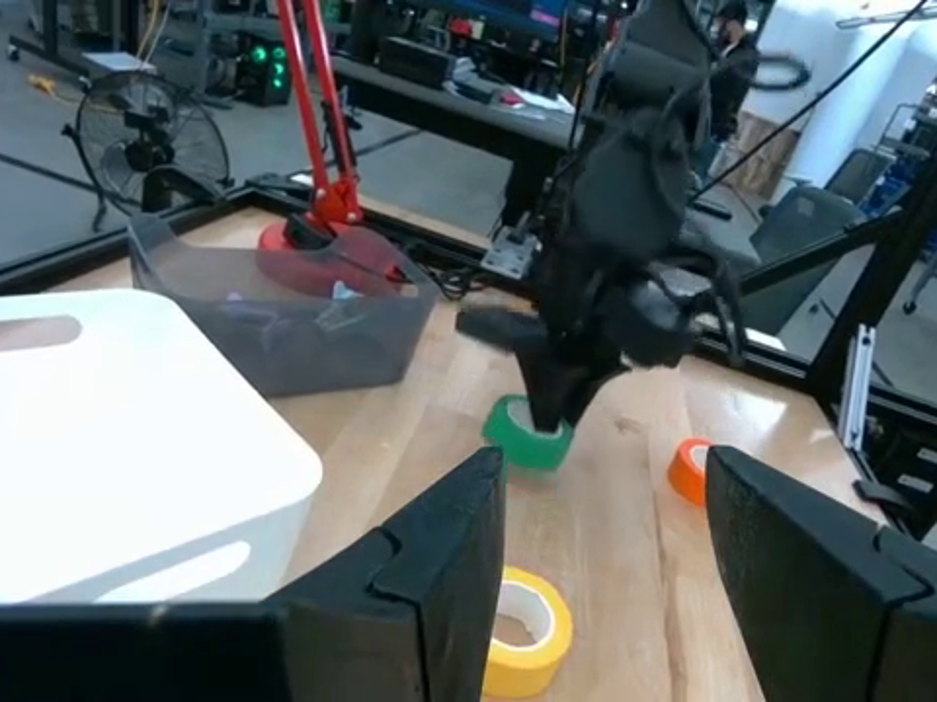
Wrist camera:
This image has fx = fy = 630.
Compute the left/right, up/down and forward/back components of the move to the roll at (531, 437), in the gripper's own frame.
20 mm left, then 152 mm down, then 308 mm forward
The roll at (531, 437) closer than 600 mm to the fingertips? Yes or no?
yes
